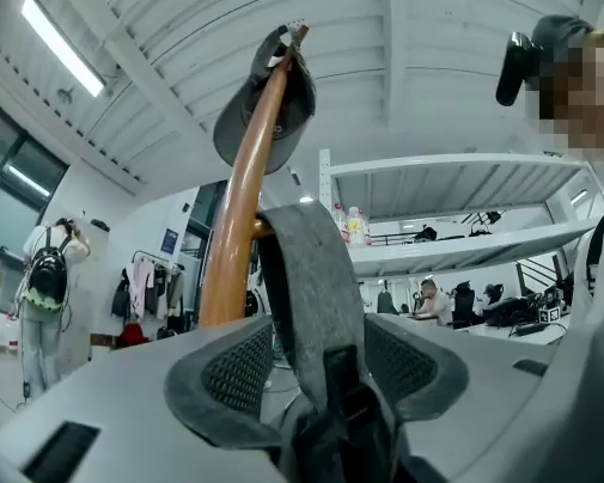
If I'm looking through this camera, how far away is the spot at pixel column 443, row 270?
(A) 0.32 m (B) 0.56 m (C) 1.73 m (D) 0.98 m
(D)
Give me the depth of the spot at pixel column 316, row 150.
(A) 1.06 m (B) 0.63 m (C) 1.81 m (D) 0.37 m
(C)
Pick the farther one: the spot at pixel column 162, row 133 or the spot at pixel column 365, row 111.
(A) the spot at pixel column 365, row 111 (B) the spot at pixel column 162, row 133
(B)
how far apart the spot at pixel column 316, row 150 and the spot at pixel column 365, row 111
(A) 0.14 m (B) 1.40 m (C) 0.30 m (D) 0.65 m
(D)
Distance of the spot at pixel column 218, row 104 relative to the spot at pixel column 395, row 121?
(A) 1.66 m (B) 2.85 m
(A)
